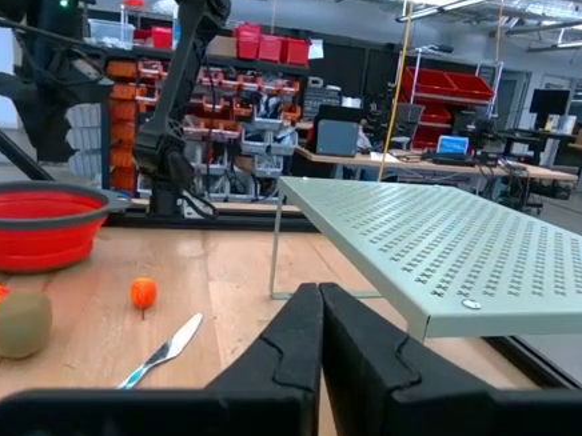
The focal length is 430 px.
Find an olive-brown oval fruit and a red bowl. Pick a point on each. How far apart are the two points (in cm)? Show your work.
Olive-brown oval fruit: pixel (22, 322), depth: about 36.4 cm
Red bowl: pixel (27, 223), depth: about 48.0 cm
Gap across the image: about 10.5 cm
Depth gap = 48.0 - 36.4 = 11.6 cm
Distance = sqrt(gap across the image^2 + depth gap^2) = sqrt(10.5^2 + 11.6^2) = 15.6 cm
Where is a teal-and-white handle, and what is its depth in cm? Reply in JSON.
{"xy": [140, 371], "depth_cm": 37.0}
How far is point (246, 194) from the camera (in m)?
2.517
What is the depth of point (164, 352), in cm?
40.4
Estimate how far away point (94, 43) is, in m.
2.649
